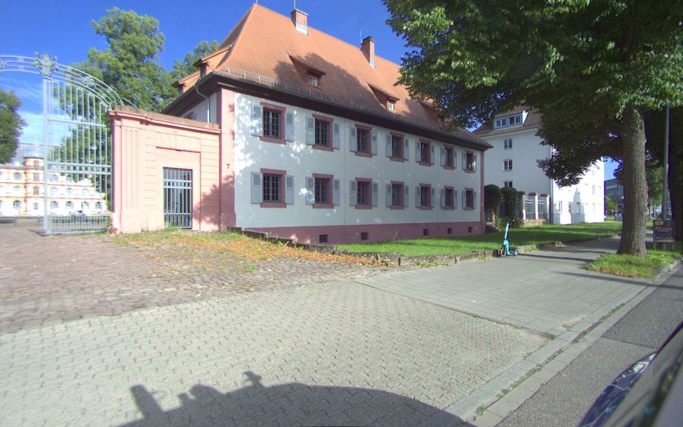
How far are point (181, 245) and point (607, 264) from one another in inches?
476

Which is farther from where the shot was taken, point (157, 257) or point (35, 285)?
point (157, 257)

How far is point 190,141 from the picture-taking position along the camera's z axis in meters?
14.4

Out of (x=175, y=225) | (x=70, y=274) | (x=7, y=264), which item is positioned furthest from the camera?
(x=175, y=225)

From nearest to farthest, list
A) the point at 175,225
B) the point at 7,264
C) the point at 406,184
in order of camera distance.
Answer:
the point at 7,264, the point at 175,225, the point at 406,184

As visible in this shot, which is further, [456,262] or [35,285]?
[456,262]

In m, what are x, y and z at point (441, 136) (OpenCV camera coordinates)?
(7.59, -5.10, 25.67)

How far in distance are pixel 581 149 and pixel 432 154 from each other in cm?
879

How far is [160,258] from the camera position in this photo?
8832mm

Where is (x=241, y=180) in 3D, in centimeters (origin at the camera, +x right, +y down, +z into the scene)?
(-421, -125, 1559)

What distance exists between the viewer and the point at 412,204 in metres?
23.6

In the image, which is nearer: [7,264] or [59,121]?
[7,264]

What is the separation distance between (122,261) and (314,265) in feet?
14.5

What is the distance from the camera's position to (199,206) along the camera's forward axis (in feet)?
48.3

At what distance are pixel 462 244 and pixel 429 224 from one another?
31.0ft

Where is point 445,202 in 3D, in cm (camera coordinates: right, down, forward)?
(798, -50, 2605)

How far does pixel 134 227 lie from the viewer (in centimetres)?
1287

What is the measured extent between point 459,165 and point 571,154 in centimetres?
859

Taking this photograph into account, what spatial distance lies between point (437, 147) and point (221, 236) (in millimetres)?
17593

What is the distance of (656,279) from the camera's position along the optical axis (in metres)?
8.12

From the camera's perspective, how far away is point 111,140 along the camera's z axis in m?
12.9

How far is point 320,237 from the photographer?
60.4 ft

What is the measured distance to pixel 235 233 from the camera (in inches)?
535
